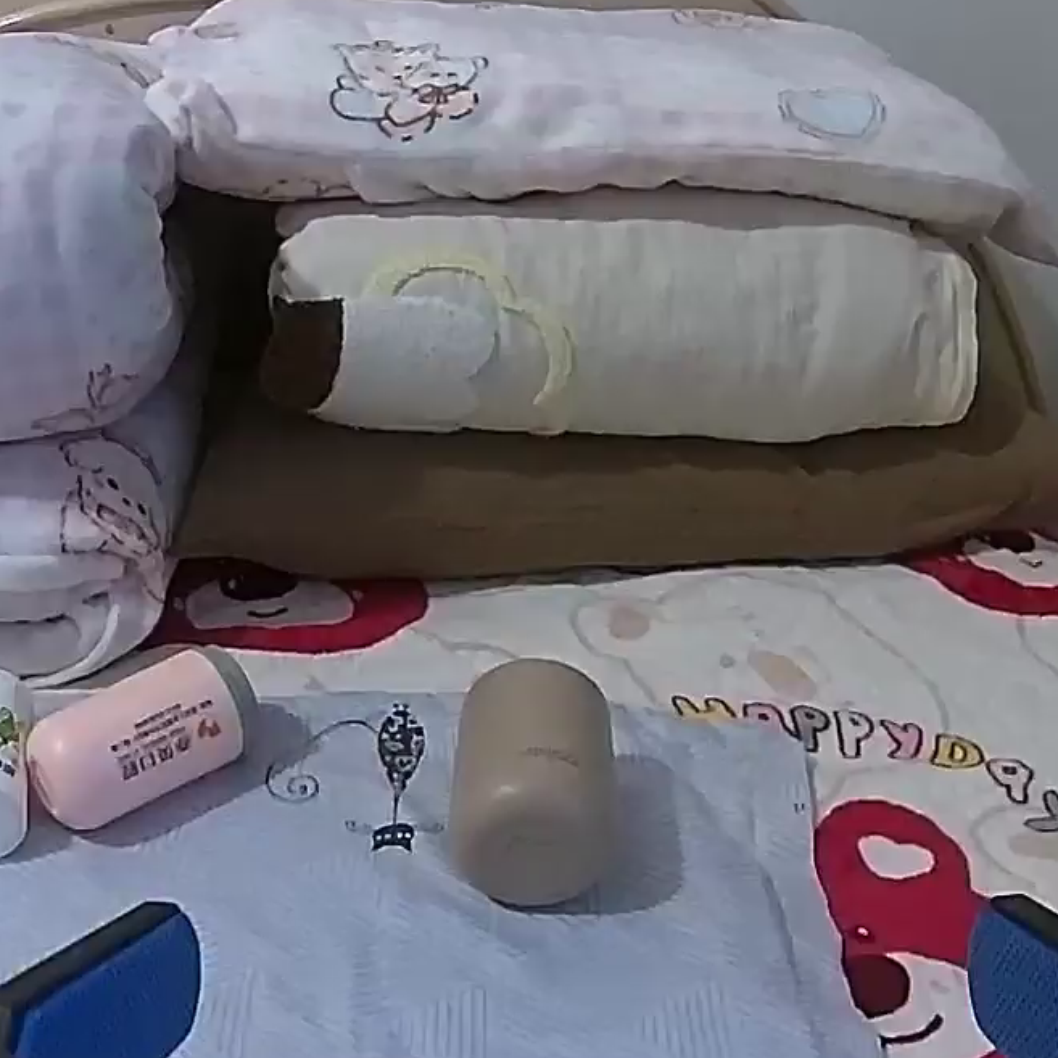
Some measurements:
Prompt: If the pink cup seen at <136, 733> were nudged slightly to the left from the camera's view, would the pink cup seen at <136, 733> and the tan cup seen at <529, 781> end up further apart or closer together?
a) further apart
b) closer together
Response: a) further apart

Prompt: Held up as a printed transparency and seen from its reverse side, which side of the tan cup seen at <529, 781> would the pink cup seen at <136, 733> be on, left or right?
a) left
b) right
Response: b) right

